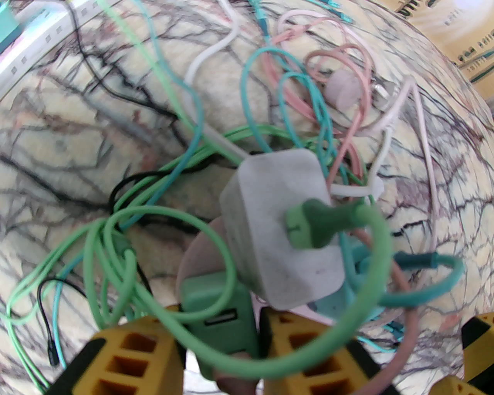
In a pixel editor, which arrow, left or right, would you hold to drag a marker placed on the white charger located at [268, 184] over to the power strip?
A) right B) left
B) left
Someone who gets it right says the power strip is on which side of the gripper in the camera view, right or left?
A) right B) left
B) left
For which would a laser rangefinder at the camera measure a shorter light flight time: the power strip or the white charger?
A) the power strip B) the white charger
B) the white charger
